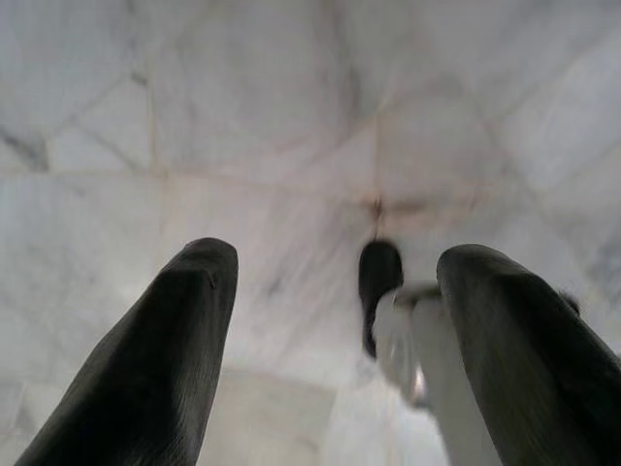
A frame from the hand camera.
[INFO] viewer distance to the spot at pixel (536, 129): 61.5 cm
[INFO] estimated depth of the spot at pixel (501, 439): 7.1 cm
[INFO] sensor-to-spot at pixel (67, 145) distance: 66.6 cm
